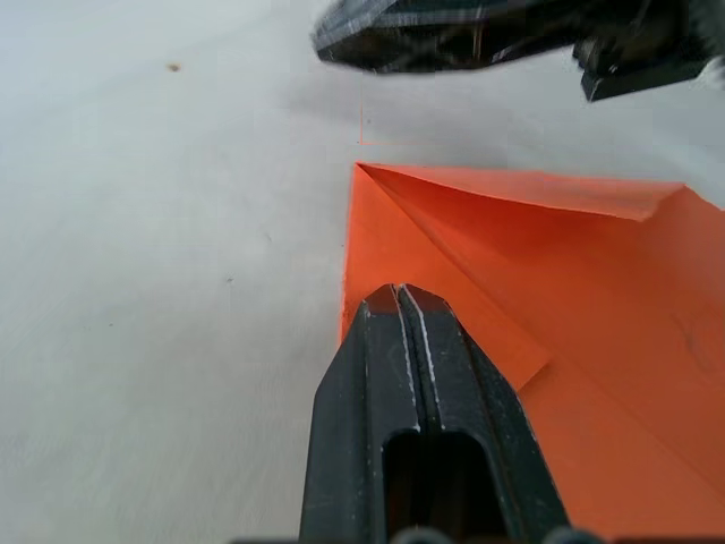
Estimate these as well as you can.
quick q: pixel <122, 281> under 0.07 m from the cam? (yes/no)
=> no
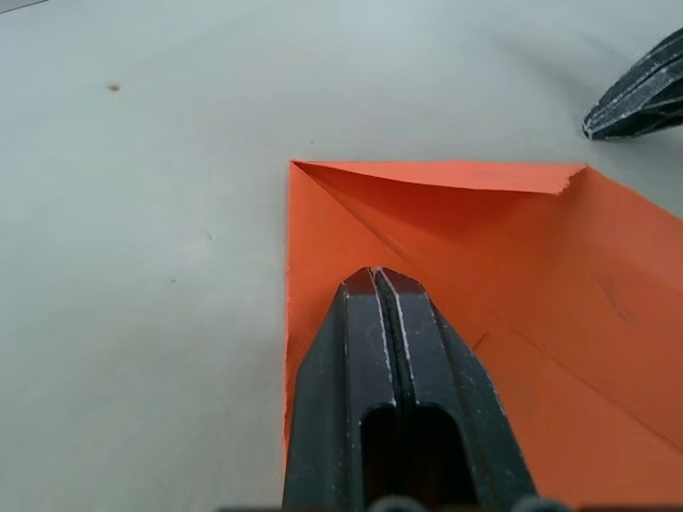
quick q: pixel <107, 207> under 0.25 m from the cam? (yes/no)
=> yes
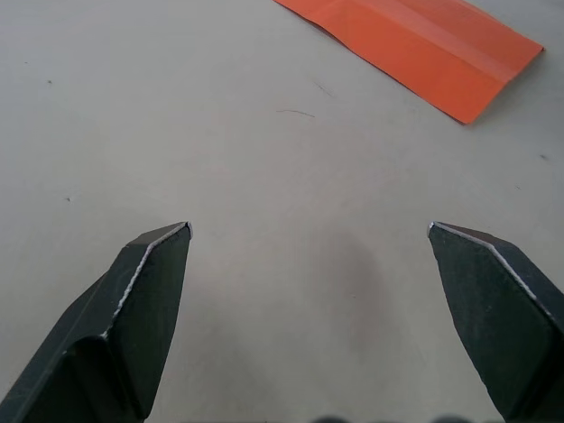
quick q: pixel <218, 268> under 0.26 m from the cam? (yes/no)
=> yes
